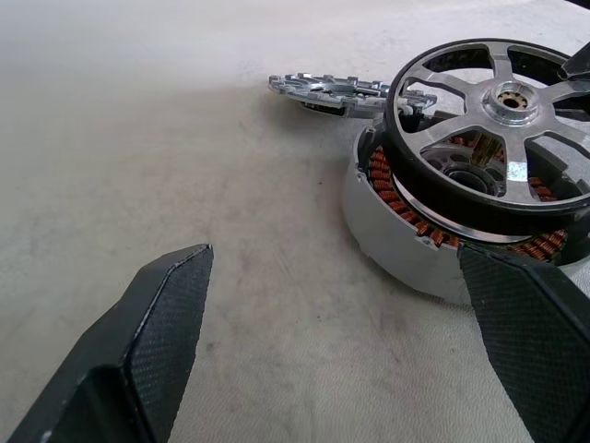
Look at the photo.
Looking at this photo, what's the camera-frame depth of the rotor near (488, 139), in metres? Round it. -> 0.11
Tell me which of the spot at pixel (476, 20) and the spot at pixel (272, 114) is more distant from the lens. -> spot at pixel (476, 20)
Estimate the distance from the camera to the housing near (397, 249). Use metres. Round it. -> 0.11
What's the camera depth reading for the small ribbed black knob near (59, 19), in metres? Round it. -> small ribbed black knob not visible
